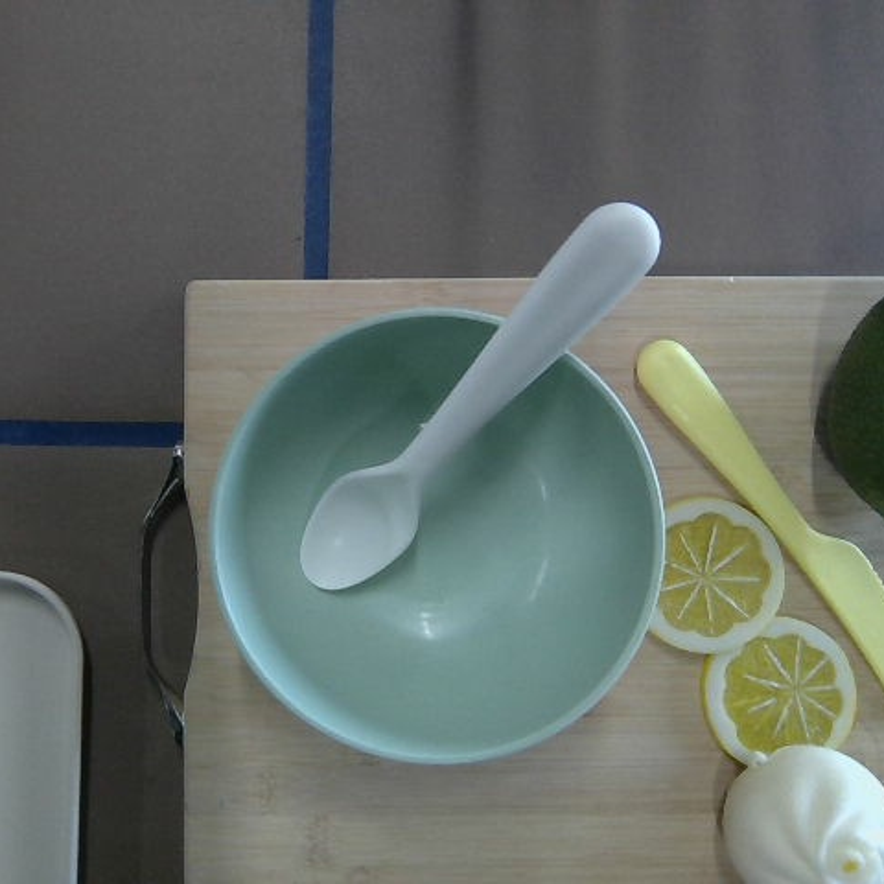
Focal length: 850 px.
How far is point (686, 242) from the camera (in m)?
0.342
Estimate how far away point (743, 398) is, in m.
0.329
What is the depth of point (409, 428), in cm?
30.5
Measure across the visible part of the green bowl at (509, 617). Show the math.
Real size ≈ 13.5 cm
Opposite edges: (427, 760), (449, 312)
Apparent size = √((449 − 427)² + (760 − 312)²) = 449 px
